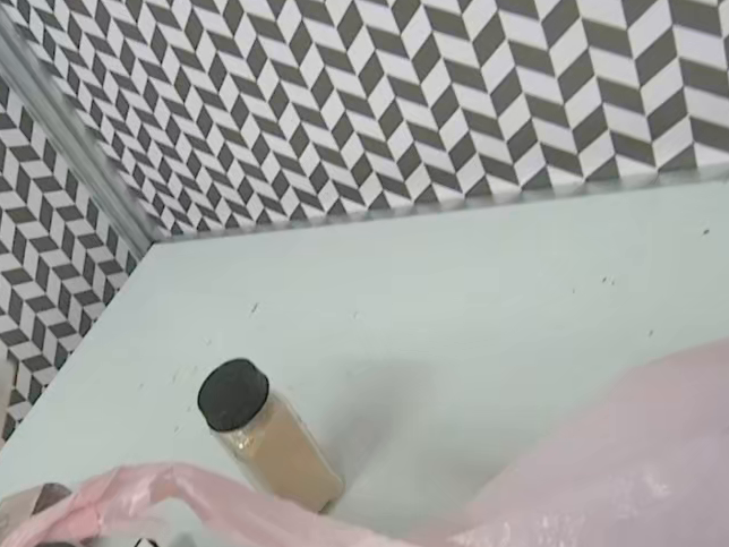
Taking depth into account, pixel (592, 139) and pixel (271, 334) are 10.3 inches apart.
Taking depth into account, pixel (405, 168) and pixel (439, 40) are 4.3 inches apart.
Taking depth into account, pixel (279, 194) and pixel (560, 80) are 10.8 inches apart.
